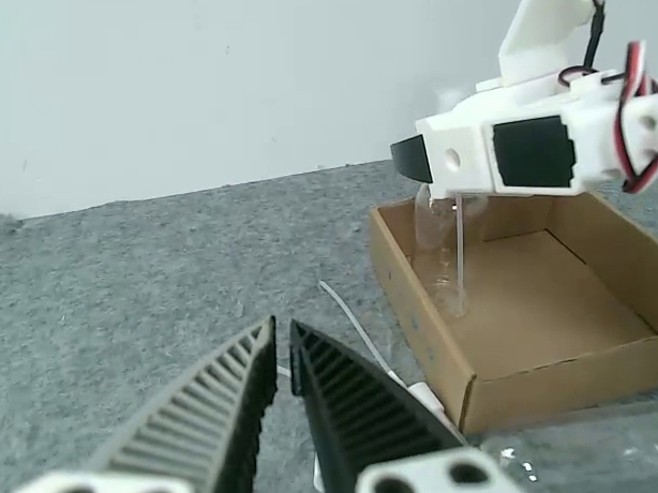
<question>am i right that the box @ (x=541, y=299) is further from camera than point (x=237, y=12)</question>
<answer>No.</answer>
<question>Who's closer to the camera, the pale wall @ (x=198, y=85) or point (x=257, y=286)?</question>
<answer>Point (x=257, y=286).</answer>
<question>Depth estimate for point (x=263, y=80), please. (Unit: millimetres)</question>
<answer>442 millimetres.</answer>
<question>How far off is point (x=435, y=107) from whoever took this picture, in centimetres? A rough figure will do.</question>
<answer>49 centimetres.</answer>
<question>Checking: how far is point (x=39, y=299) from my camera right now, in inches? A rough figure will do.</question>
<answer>14 inches.</answer>
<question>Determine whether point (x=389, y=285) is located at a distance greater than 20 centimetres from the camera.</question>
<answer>Yes.</answer>
